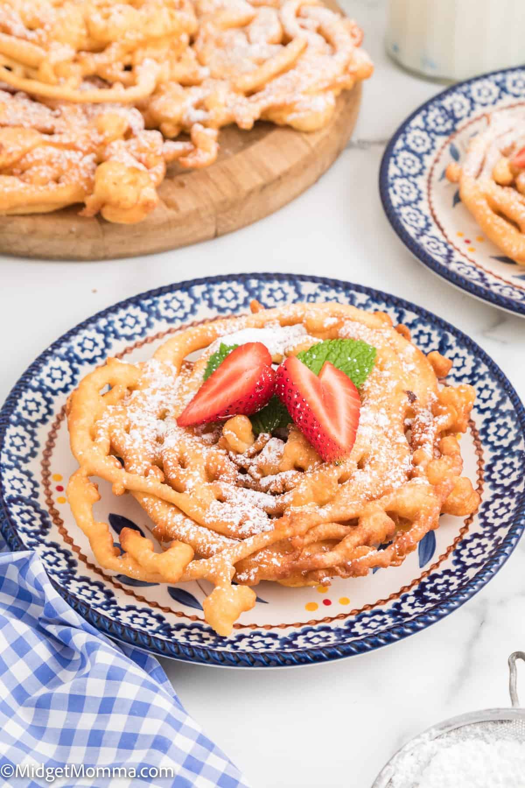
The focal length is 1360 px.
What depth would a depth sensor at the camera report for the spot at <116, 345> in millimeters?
628 millimetres
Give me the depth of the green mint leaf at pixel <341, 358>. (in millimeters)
569 millimetres
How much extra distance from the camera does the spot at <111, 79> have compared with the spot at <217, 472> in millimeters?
178 millimetres
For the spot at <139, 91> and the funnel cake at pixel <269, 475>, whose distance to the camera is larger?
the spot at <139, 91>
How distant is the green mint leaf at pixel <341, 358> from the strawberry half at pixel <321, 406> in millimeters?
43 millimetres
